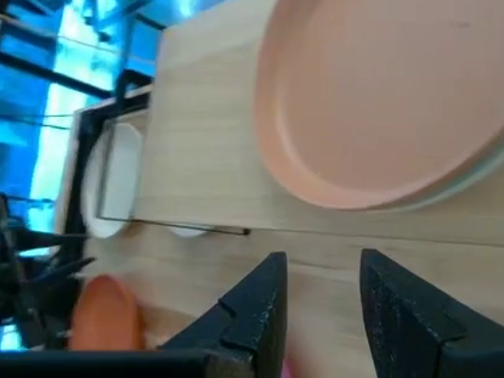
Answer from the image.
distance from fingertips to the pale peach plate at column 424, row 79 - 15 cm
